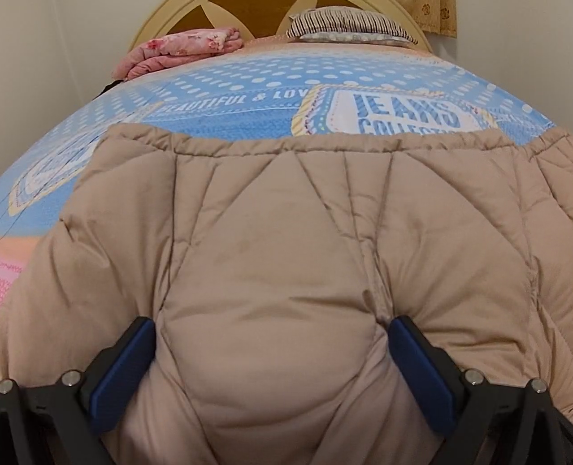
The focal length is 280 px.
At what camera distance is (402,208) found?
4.95 inches

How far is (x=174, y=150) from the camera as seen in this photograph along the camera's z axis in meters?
0.150

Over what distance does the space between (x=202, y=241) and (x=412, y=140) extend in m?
0.138

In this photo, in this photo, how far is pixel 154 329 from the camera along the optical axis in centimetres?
9.5

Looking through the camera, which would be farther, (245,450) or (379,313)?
(379,313)

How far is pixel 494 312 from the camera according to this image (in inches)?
3.50

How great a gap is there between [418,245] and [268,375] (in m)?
0.084

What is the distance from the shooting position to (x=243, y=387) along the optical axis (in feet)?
0.248

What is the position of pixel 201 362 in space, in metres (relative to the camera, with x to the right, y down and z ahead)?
(-0.028, 0.044, 0.082)

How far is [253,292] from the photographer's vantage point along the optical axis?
0.317 feet

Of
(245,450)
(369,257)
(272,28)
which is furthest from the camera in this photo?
(272,28)

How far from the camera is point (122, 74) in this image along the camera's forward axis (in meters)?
0.913

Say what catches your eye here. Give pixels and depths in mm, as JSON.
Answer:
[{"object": "blue dotted cover", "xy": [232, 86], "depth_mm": 495}, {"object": "puffy beige quilted jacket", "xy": [278, 248], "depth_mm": 110}, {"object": "folded pink floral cloth", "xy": [184, 46], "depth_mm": 868}, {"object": "striped pillow", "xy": [349, 24], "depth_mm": 974}]

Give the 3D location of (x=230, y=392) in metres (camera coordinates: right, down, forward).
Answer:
(-0.017, 0.051, 0.075)

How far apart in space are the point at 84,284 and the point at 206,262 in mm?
57

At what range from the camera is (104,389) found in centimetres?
5.6

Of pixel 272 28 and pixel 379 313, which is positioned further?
pixel 272 28

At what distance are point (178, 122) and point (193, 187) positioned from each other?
0.965 ft
